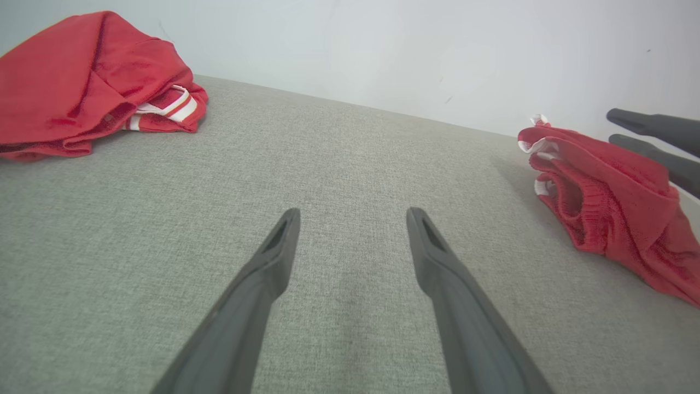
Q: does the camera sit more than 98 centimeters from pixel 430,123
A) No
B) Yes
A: A
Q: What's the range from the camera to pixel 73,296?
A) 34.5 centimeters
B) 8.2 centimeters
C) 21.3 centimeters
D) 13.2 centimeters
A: D
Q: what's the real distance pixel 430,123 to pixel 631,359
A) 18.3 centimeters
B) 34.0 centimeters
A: B
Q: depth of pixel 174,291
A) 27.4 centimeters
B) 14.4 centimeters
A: B
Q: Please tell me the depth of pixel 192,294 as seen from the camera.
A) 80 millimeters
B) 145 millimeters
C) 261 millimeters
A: B
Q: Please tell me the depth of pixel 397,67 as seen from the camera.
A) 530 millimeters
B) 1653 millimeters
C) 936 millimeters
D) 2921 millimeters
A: A
